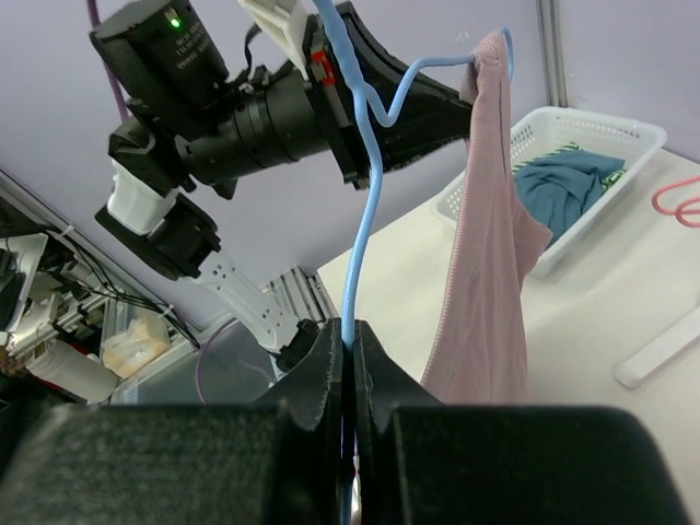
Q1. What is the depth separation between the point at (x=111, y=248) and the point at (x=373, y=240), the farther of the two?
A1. 6.2 in.

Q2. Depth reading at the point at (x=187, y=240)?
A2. 21.4 in.

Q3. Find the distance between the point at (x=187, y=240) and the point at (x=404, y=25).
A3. 22.2 in.

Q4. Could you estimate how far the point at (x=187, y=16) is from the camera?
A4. 9.7 in.

